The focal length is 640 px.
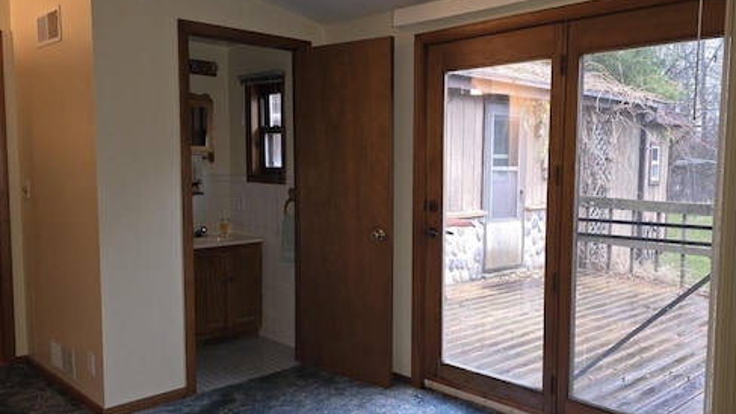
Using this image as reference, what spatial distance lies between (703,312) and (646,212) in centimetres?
50

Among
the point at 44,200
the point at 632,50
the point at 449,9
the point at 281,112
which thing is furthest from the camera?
the point at 281,112

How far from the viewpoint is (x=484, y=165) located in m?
3.52

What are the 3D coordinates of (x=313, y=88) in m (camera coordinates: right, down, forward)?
(-0.35, -0.76, 4.16)

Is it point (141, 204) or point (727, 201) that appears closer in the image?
point (727, 201)

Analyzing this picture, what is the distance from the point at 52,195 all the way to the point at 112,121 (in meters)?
0.82

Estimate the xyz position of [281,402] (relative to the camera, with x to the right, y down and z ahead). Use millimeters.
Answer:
(-492, 1124, 3669)

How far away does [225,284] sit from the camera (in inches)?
190

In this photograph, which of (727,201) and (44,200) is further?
(44,200)

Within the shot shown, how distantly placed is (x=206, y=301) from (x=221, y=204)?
0.92 m

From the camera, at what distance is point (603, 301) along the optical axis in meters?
3.02

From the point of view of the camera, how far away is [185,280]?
12.3ft

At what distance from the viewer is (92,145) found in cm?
342

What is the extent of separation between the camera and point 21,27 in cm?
417

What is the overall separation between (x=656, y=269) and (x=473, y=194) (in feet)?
3.60

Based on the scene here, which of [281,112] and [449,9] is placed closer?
[449,9]

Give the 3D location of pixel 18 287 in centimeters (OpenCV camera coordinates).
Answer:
(-234, 55, 445)

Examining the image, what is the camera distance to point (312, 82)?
4172 mm

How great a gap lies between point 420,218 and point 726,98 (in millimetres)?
1802

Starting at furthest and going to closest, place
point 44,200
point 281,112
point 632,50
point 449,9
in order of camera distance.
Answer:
point 281,112 > point 44,200 > point 449,9 > point 632,50

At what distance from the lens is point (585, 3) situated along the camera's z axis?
9.58 feet

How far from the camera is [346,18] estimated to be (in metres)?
4.15

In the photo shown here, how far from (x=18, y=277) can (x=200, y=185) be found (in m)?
1.41
